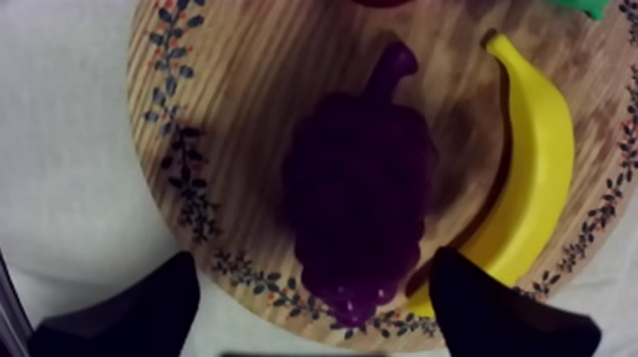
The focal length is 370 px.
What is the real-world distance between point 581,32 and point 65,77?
0.899 feet

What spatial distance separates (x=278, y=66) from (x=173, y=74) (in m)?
0.048

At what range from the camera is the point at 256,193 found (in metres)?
0.172

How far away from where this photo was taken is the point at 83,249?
0.183m

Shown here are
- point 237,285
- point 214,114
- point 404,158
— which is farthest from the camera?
point 237,285

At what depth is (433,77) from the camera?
0.163 metres

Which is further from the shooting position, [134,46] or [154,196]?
[154,196]

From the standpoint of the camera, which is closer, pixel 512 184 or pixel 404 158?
pixel 404 158

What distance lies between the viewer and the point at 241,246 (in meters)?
0.179

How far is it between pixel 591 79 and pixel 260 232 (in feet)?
0.654

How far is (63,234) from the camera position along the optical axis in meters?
0.179

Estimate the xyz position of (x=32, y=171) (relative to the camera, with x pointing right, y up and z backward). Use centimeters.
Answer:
(-17.2, 0.5, -16.4)

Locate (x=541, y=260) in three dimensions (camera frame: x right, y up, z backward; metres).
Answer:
(0.131, -0.050, -0.196)

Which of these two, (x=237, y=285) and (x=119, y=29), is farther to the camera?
(x=237, y=285)

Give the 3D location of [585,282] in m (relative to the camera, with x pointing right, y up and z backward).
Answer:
(0.192, -0.077, -0.221)

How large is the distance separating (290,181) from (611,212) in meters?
0.204

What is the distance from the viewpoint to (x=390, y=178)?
0.128 m

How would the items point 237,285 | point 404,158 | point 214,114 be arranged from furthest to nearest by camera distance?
point 237,285, point 214,114, point 404,158

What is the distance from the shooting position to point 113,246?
18.3 centimetres

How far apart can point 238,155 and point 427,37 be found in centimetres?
10.2

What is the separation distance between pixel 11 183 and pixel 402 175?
0.224 m

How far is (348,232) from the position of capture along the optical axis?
0.443ft

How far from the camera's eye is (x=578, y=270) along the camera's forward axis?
200 millimetres
